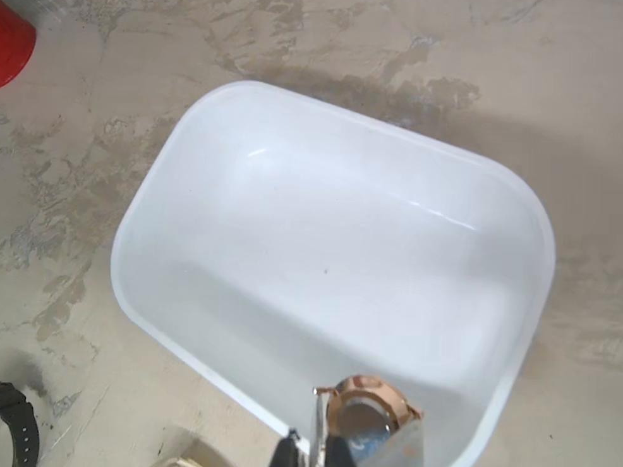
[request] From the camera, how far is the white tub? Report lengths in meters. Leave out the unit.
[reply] 0.308
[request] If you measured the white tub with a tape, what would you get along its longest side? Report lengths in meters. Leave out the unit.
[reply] 0.252
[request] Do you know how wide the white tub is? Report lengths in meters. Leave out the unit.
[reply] 0.165
